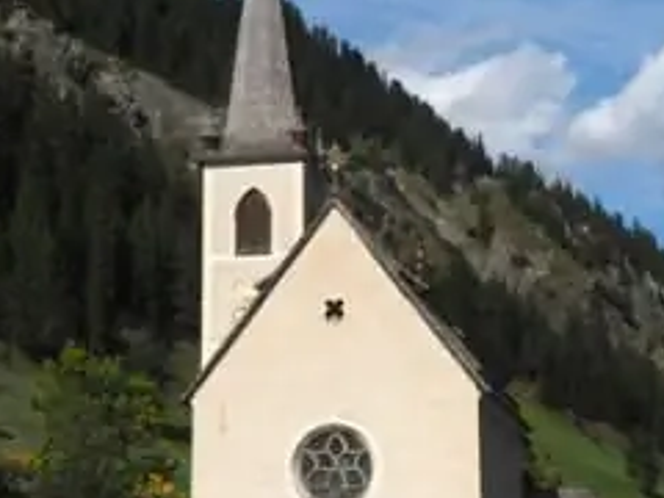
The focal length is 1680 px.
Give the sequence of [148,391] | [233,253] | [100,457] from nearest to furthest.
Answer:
[100,457] → [233,253] → [148,391]

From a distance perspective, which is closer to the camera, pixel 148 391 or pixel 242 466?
pixel 242 466

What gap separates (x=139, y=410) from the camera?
206 feet

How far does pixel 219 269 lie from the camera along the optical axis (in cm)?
4307

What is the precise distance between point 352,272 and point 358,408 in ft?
10.0

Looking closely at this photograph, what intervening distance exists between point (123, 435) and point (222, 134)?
1461 centimetres

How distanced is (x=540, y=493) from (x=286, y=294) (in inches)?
420

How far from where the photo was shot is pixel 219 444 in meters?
37.8

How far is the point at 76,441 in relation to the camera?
45.6 metres

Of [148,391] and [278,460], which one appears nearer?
[278,460]

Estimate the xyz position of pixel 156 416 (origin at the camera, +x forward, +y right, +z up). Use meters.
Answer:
(66.12, -6.85, -6.56)

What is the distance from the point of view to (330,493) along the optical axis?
36.8 metres

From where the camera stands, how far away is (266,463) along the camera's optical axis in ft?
123

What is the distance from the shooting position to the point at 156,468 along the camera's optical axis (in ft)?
191

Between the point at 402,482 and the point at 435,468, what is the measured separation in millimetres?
800

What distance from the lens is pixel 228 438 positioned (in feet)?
124

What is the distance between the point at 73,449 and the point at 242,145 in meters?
8.81

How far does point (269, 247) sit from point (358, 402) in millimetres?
7252

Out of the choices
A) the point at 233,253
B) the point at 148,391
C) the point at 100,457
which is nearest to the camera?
the point at 100,457

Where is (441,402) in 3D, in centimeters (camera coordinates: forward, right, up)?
(3638, 237, -334)

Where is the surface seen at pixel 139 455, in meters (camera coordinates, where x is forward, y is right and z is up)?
(63.35, -7.19, -7.74)

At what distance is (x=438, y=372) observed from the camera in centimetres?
3652
